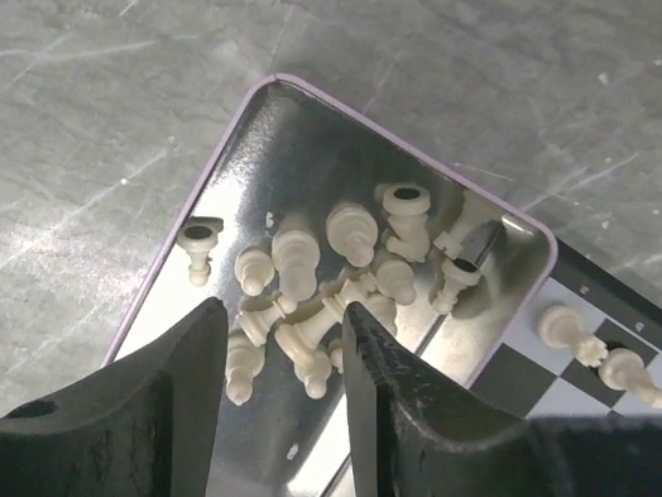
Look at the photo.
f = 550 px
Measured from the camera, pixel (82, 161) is 8 in away.
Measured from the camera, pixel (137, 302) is 9 in away.
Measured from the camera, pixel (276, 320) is 9 in away.
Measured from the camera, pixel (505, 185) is 9 in away.
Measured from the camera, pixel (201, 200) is 8 in away.
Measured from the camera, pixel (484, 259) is 9 in away.
